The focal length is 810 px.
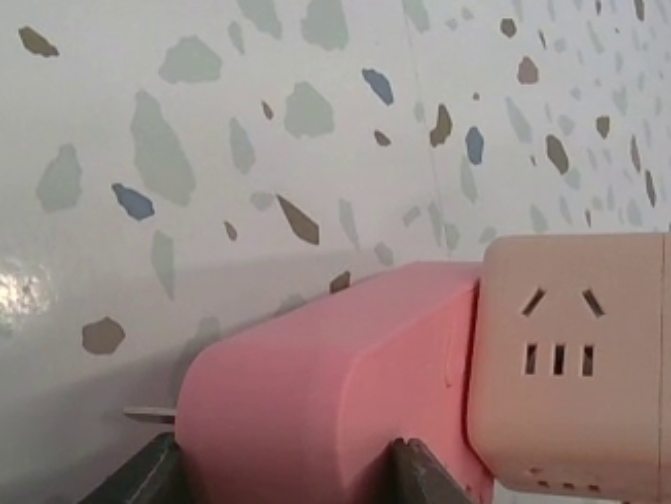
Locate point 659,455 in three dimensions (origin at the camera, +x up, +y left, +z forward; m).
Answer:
(-0.043, -0.068, 0.165)

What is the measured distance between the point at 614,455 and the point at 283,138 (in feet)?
0.387

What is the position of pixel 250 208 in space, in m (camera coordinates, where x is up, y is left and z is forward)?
(0.011, 0.022, 0.208)

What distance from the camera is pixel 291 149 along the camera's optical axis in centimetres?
22.5

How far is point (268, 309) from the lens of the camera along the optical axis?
0.678ft

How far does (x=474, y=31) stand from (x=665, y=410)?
19.1 centimetres

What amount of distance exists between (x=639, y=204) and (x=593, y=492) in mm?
279

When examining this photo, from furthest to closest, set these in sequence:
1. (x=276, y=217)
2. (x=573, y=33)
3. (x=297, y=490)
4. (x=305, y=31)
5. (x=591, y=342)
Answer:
(x=573, y=33) > (x=305, y=31) > (x=276, y=217) > (x=591, y=342) > (x=297, y=490)

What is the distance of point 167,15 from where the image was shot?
0.655 ft

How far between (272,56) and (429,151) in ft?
0.245

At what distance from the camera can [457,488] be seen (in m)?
0.112

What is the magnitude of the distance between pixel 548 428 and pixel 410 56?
0.150m

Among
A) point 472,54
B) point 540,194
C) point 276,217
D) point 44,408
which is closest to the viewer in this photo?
point 44,408

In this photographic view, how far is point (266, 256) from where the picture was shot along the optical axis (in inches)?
8.25

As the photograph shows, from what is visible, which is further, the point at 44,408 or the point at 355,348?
the point at 44,408

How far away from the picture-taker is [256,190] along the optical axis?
0.211m

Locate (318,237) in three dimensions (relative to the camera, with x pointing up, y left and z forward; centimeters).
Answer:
(0.4, 0.5, 22.6)

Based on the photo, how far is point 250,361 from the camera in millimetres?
131

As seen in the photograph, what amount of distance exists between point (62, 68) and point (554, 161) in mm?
236

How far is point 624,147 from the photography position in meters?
0.423

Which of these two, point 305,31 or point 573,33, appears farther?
point 573,33

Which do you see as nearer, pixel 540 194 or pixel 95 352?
pixel 95 352

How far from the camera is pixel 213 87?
20.6cm
